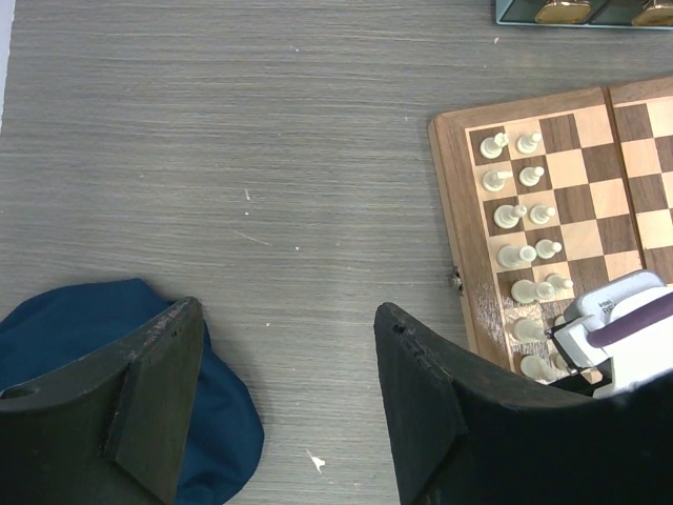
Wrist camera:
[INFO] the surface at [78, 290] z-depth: 37.0 cm
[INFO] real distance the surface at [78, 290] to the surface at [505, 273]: 36.2 cm
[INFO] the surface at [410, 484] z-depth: 10.5 cm
